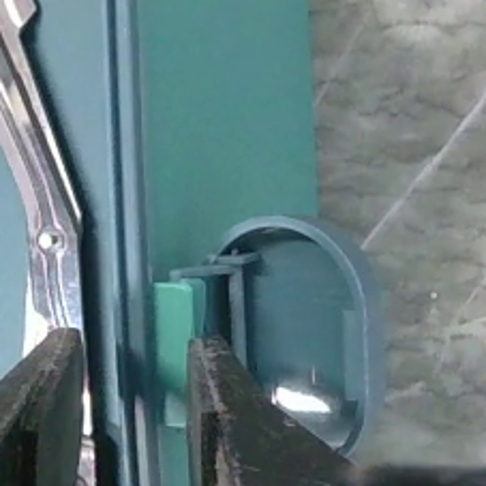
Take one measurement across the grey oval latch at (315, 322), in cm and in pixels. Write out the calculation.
Physical span ~ 4.0 cm
Edges: (231, 232), (382, 393)
Span in the image = sqrt((382 - 231)**2 + (393 - 232)**2) = 221 px
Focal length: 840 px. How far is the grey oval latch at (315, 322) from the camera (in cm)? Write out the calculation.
Depth = focal length * physical span / span in the image = 840 * 4.0 / 221 = 15.2 cm
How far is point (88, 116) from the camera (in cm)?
17.9
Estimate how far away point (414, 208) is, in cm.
25.3
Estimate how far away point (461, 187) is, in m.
0.25
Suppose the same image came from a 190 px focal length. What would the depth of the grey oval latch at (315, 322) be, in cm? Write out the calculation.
Depth = focal length * physical span / span in the image = 190 * 4.0 / 221 = 3.4 cm
